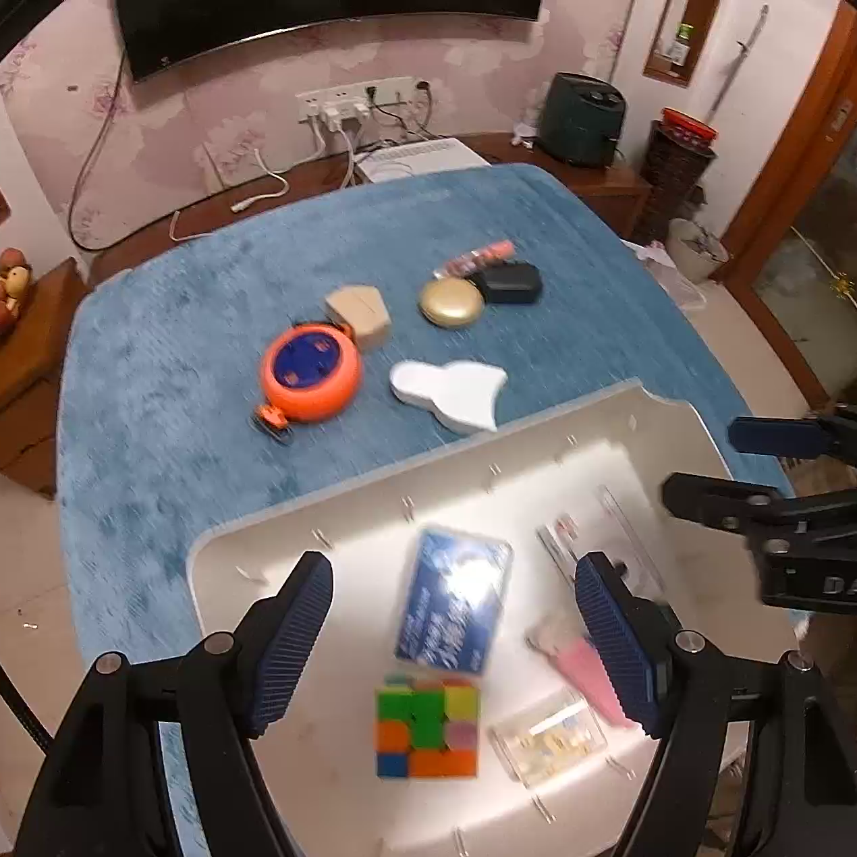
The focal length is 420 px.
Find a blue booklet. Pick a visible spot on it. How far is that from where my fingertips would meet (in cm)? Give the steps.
Where the fingertips would meet: at (450, 559), depth ≈ 13.1 cm
Blue booklet: at (461, 573), depth ≈ 23.5 cm
Forward = object depth − fingertip depth = 23.5 − 13.1 = 10.4 cm
Right of the fingertips ≈ 0.7 cm
Down from the fingertips ≈ 3.6 cm
Straight-line distance = √(forward² + right² + down²) = √(10.4² + 0.7² + 3.6²) = 11.0 cm
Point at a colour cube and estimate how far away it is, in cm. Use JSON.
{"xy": [428, 723], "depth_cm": 18.2}
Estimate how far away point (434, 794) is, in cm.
20.4
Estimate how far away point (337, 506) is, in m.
0.21
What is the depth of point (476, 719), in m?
0.18
